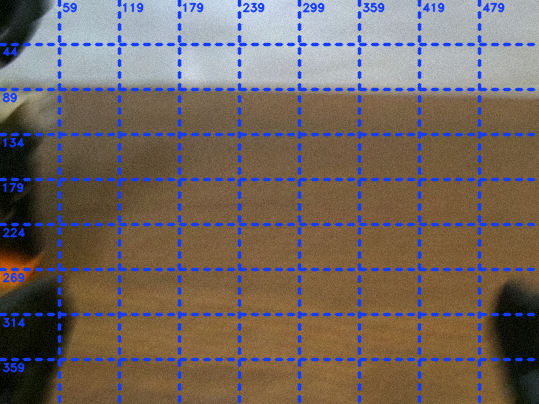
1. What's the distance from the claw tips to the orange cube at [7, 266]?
0.302 metres.
